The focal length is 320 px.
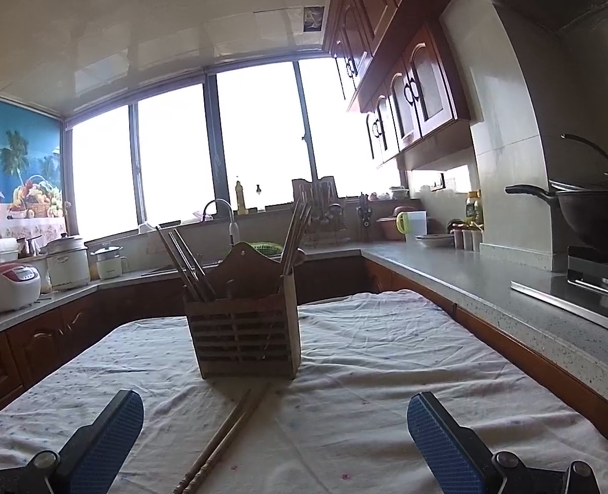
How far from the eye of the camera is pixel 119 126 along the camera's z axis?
203.0 centimetres

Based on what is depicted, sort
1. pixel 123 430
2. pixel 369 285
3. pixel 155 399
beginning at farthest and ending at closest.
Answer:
pixel 369 285 > pixel 155 399 > pixel 123 430

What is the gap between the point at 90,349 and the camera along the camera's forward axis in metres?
0.526

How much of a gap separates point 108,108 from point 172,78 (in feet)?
1.818

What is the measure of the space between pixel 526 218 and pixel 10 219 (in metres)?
2.472

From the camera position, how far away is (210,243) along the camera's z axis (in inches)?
77.65

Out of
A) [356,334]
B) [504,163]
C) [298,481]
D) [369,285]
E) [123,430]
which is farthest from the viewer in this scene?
[369,285]

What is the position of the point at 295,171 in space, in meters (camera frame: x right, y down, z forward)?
(-0.053, -0.540, 2.203)

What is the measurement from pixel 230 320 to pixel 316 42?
2.251m

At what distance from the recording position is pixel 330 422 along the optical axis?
0.284 meters

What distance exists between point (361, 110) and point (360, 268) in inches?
46.41

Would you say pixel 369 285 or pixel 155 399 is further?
pixel 369 285

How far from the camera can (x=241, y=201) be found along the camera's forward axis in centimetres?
200.8

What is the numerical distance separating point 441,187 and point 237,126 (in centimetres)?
142.1

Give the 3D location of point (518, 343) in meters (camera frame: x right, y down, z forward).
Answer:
(0.292, 0.114, 0.339)

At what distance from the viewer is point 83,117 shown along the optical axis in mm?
1940

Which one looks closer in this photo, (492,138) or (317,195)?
(492,138)

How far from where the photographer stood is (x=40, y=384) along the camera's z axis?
36.3 cm

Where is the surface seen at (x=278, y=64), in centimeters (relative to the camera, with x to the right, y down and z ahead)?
(-15.8, -140.2, 211.1)

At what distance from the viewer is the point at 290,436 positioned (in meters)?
0.266

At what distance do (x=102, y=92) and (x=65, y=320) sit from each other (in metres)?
1.787

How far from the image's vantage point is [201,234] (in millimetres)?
1969
